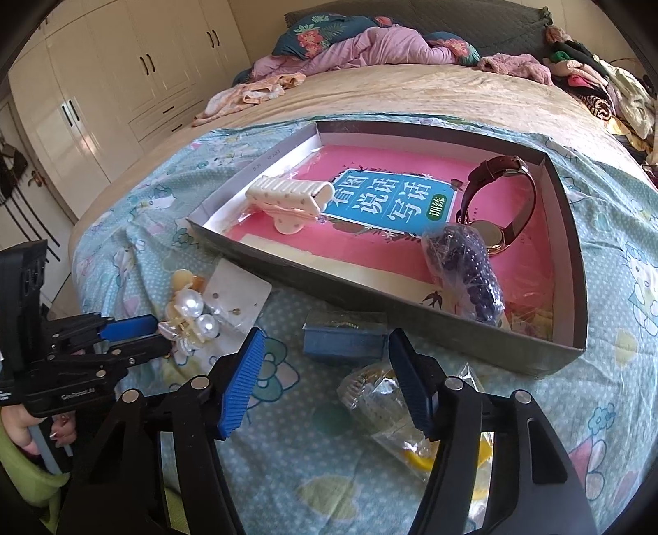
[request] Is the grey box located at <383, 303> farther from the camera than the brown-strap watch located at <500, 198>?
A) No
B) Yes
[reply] A)
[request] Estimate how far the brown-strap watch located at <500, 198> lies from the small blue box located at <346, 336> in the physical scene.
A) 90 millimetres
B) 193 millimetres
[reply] B)
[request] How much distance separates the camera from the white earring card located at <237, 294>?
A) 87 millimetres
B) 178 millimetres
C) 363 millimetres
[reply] B)
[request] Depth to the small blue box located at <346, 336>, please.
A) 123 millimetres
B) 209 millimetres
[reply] A)
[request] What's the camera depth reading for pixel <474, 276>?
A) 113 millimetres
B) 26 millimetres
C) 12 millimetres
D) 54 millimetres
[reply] A)
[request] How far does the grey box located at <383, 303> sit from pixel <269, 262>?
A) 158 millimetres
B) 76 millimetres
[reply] B)
